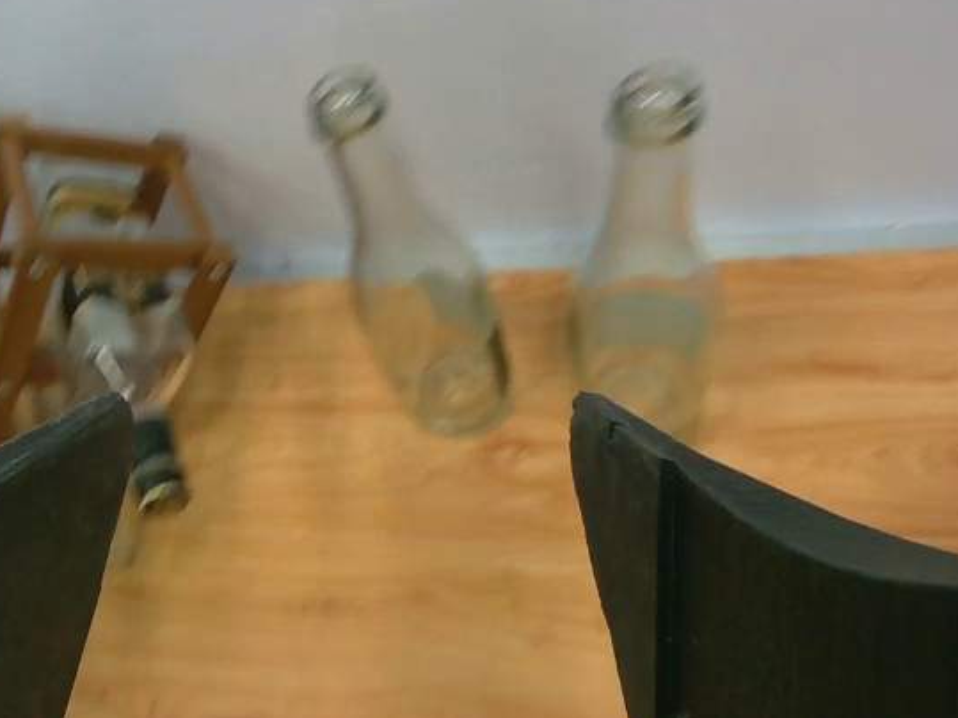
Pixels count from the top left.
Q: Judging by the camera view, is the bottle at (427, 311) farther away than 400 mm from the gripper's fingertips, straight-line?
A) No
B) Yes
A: A
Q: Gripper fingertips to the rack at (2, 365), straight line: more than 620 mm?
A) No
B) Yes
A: A
